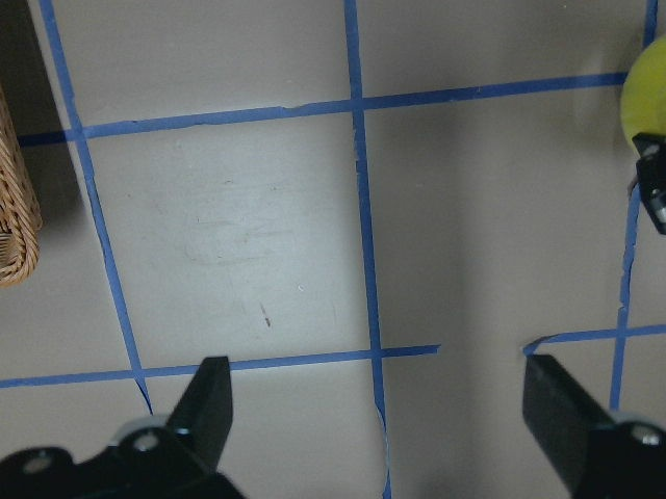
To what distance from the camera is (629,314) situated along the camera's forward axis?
0.468 m

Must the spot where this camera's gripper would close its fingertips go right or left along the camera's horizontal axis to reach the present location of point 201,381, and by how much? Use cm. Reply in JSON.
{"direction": "left", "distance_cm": 4.8}

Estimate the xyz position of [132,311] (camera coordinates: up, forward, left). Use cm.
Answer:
(-6.1, 46.6, 20.0)

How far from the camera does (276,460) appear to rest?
522 mm

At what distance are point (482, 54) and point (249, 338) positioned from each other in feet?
1.081

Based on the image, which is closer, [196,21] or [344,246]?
[196,21]

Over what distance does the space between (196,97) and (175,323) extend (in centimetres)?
21.3

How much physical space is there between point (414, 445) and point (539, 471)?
0.142m

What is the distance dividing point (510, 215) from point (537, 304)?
9.4 centimetres

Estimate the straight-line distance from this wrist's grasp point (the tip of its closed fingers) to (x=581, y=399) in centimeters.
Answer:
6.3

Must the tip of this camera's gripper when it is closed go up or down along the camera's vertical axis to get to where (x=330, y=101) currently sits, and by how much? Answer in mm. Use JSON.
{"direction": "up", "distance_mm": 161}

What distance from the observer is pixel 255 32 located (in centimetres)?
38.8

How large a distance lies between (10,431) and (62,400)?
0.074 m

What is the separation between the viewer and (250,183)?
42.7 cm

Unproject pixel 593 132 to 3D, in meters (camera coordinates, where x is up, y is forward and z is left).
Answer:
(0.098, 0.413, -0.214)

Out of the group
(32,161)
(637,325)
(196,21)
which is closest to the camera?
(196,21)

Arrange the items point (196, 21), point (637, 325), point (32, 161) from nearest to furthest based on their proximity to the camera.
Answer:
point (196, 21), point (32, 161), point (637, 325)

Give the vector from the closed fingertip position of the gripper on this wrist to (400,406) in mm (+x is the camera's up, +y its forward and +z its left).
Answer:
(-125, 342, -49)

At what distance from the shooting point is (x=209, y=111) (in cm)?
40.8

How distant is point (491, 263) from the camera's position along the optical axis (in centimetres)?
45.1

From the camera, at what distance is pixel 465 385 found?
0.493 meters

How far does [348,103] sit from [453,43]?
0.316ft

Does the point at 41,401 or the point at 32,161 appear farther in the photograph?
the point at 41,401

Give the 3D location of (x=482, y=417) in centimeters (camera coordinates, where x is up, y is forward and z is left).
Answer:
(-17.6, 50.5, -14.6)

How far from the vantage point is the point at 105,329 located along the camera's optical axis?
0.472 meters

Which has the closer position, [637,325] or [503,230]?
[503,230]

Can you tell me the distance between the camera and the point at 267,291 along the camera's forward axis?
0.460m
